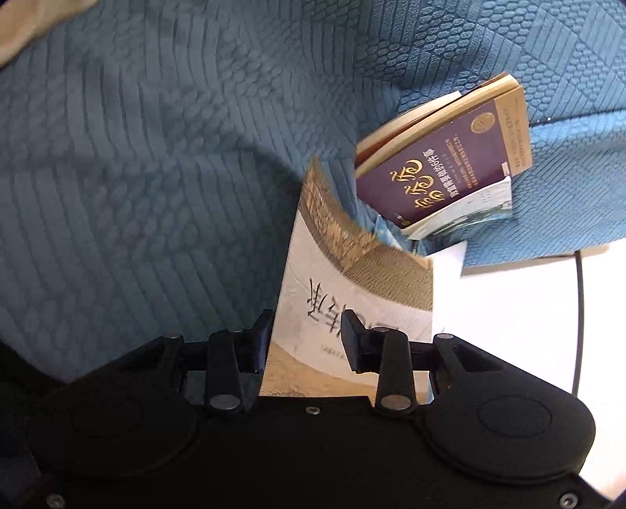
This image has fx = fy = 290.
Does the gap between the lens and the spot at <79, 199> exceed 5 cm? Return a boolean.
True
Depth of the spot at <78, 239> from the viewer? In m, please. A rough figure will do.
0.11 m.
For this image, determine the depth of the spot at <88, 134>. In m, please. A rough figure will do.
0.12 m.
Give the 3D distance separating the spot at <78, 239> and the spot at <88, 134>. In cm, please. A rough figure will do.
6 cm.
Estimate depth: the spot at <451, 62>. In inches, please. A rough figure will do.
11 in.
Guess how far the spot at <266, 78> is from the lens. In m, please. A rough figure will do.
0.22 m.
